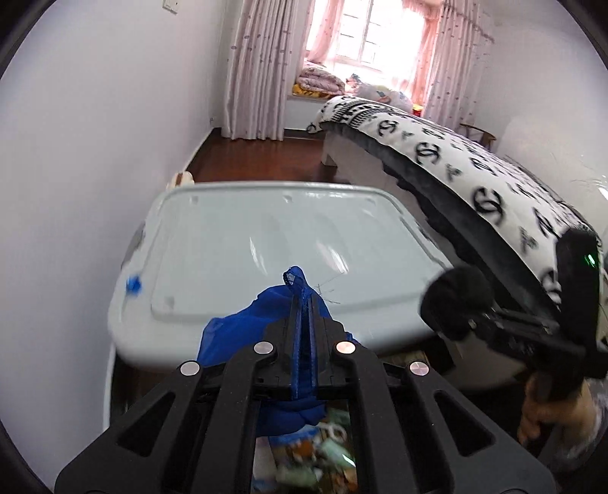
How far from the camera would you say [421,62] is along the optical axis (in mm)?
2038

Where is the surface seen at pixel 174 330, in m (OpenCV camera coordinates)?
(-0.179, 0.111, 0.267)

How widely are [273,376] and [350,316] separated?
28.9cm

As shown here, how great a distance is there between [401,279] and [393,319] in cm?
9.8

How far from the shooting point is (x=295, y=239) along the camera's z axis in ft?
1.479

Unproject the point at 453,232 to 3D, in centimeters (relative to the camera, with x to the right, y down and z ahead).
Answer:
(41.0, -4.3, 56.1)

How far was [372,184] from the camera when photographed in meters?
1.053

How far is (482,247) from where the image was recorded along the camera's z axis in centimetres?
43.0

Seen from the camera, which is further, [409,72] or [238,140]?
[409,72]

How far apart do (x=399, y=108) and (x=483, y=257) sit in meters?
2.390

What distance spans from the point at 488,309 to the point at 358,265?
0.902ft

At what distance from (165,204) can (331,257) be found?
1.309ft

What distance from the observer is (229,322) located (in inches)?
4.46

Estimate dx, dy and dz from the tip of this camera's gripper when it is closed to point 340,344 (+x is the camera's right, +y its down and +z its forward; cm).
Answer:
(1.2, -0.1, -5.4)

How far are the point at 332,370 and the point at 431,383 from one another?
0.033 metres

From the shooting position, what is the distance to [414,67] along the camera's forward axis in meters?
2.194

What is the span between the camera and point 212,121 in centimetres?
179.4

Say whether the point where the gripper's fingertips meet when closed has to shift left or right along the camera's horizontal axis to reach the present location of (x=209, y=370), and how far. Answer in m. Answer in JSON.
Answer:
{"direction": "left", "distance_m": 0.032}

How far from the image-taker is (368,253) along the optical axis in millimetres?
453

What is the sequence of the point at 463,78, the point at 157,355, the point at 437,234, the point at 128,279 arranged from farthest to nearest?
1. the point at 463,78
2. the point at 437,234
3. the point at 128,279
4. the point at 157,355

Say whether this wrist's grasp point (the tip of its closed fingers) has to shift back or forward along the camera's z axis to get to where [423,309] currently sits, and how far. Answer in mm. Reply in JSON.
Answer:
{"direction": "forward", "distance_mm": 59}

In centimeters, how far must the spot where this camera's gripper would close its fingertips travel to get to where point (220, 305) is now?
22.5

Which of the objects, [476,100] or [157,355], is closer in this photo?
[157,355]

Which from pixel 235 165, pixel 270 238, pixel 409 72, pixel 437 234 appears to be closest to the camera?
pixel 270 238

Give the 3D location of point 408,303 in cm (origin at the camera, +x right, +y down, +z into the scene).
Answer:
(17.4, 9.4, 36.7)

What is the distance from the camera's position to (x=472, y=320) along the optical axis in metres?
0.148

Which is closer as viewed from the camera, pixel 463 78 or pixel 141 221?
pixel 141 221
